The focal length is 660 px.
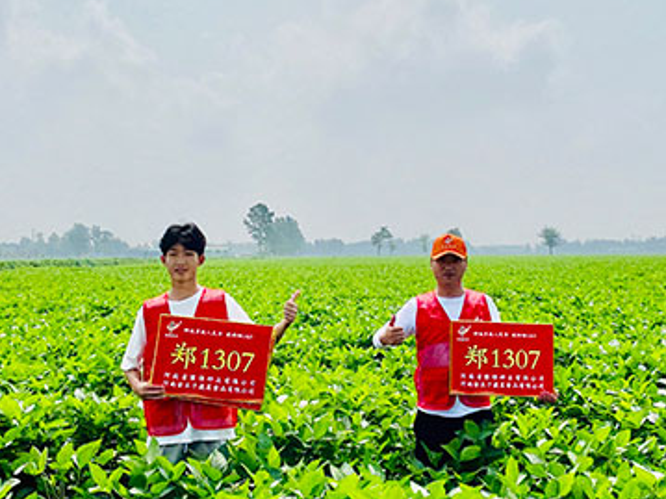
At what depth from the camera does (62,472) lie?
2.94 metres

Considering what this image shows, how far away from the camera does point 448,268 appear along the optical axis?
11.4ft

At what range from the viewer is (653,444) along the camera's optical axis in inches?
121

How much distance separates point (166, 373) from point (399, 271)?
22428 millimetres

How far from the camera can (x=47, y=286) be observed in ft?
56.2

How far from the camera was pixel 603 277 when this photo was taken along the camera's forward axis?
1915 cm

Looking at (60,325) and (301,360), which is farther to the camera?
(60,325)

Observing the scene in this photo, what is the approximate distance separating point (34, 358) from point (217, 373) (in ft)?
13.9

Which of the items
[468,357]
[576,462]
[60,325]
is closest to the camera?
[576,462]

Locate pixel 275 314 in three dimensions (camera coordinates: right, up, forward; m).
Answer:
(-0.90, -1.01, 10.35)

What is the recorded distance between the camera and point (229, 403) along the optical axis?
308 cm

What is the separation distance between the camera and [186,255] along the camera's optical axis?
334 cm

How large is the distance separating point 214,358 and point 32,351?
4257 mm

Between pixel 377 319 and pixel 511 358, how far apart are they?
21.5 ft

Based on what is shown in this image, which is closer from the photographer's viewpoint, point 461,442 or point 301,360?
point 461,442

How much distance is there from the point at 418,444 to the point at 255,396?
1.12 meters

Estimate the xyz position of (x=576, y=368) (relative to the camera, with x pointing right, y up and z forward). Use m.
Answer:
(1.96, -0.95, 5.35)

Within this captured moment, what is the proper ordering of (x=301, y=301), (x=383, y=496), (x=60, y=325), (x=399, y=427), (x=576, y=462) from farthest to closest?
(x=301, y=301), (x=60, y=325), (x=399, y=427), (x=576, y=462), (x=383, y=496)

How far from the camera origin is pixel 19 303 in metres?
12.1

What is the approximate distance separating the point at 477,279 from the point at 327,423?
58.4ft

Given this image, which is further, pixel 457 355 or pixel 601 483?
pixel 457 355

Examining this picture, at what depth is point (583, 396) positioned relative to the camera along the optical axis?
466cm

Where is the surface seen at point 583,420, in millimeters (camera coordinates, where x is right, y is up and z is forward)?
(1778, -1208, 4740)
